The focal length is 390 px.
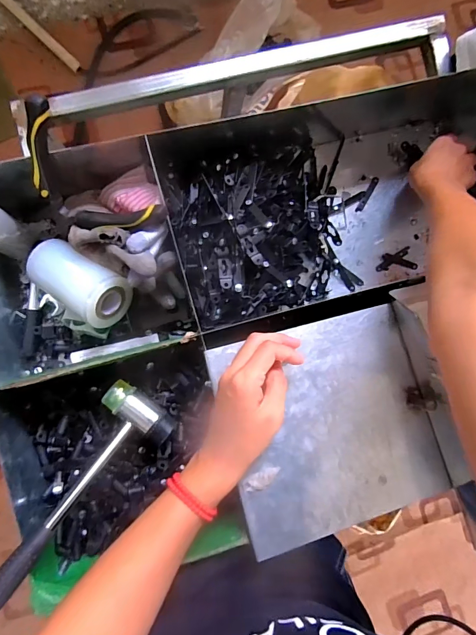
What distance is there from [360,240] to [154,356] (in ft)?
0.999

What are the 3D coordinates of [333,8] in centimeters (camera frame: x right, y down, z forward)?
(33.7, -109.3, 137.2)

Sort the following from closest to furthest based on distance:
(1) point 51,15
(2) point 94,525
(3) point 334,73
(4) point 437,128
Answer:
1. (2) point 94,525
2. (4) point 437,128
3. (3) point 334,73
4. (1) point 51,15

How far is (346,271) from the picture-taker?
511 mm

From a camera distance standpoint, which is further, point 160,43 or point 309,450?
point 160,43

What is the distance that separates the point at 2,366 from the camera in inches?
17.51

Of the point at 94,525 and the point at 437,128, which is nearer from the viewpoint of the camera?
the point at 94,525

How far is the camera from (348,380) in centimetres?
38.6

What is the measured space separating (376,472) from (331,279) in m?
0.238

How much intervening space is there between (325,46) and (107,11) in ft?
3.492

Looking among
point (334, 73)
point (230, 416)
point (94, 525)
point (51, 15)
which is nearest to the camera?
point (230, 416)

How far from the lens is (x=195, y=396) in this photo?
413 millimetres

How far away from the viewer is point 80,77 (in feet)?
4.141

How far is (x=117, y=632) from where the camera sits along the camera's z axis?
0.887 ft

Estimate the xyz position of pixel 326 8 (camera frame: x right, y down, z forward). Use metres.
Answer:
(0.312, -1.090, 1.368)

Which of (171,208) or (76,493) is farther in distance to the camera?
(171,208)

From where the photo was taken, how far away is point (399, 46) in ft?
1.747

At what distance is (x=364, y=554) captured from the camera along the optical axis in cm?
128.5

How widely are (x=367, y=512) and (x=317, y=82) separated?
36.92 inches

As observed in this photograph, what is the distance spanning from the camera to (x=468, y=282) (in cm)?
26.9

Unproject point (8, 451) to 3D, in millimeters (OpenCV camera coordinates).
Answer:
(-216, 126, 364)

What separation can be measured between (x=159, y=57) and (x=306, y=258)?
1.197 metres

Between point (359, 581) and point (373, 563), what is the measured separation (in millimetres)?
80
